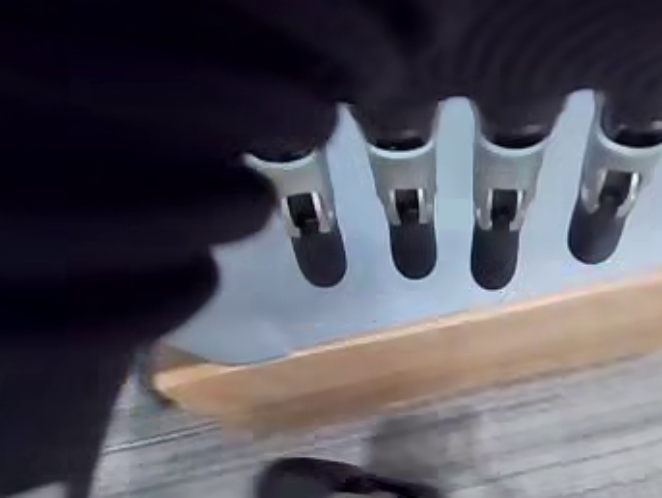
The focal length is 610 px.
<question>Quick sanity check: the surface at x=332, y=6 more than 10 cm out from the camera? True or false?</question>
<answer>False.</answer>
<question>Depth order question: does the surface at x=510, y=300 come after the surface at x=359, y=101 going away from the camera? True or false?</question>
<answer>True.</answer>
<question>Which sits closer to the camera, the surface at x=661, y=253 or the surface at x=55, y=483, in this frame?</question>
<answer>The surface at x=55, y=483.</answer>
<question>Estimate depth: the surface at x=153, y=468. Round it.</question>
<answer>About 62 cm.</answer>
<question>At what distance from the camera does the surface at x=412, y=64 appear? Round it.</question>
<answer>About 8 cm.</answer>
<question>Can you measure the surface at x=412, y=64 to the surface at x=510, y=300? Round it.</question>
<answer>About 37 cm.</answer>
